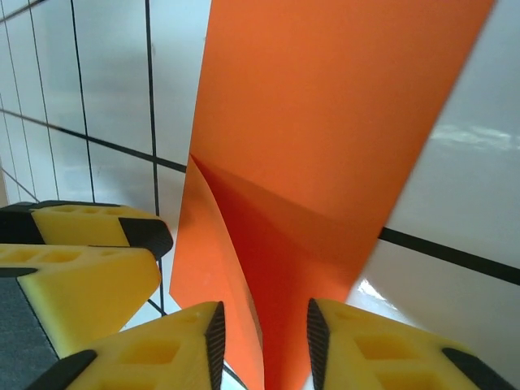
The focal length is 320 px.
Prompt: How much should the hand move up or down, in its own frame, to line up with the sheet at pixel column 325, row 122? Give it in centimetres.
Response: Up: 4.9 cm.

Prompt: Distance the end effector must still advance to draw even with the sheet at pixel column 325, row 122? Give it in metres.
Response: 0.033 m.

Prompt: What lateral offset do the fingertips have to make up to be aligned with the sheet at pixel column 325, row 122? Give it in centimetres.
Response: Right: 1.9 cm.

